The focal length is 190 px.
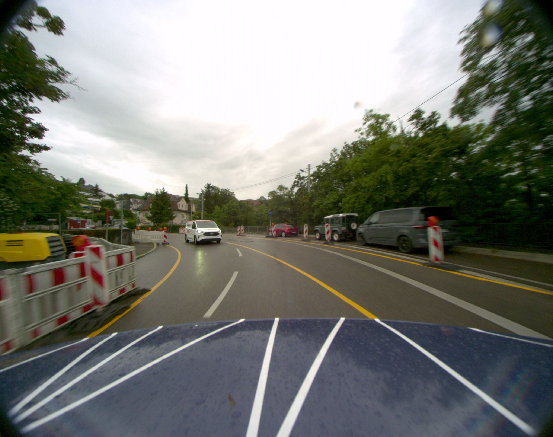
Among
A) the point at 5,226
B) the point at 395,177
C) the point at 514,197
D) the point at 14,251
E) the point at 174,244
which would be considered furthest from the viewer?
the point at 174,244

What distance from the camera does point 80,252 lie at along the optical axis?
757 cm

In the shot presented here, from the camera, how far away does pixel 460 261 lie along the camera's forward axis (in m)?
7.04

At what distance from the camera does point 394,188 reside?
12.4 m

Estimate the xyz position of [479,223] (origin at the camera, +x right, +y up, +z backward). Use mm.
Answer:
(10279, -141, -9872)

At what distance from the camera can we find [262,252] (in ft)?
35.3

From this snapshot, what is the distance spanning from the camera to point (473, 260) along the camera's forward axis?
702 centimetres

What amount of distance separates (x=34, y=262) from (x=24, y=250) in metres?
0.40

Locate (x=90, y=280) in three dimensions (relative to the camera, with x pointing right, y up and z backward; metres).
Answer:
(-3.03, -0.97, -3.14)

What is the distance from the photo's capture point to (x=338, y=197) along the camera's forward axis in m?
20.0

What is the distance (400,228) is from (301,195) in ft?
69.9

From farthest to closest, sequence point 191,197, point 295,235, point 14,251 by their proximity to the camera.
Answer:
point 191,197 > point 295,235 > point 14,251

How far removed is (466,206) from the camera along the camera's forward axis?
1123 cm

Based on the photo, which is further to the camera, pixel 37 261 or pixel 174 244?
pixel 174 244

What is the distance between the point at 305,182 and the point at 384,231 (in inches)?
834

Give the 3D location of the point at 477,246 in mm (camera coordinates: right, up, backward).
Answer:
(9917, -1287, -9629)

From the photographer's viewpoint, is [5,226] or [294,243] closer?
[5,226]

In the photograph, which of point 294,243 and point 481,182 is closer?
point 481,182

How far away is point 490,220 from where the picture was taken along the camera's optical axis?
9.56 metres

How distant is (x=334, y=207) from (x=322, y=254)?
1085 centimetres

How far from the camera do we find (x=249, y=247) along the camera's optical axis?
1287 centimetres

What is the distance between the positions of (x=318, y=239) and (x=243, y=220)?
44.5 metres

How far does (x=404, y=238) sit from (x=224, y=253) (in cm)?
883
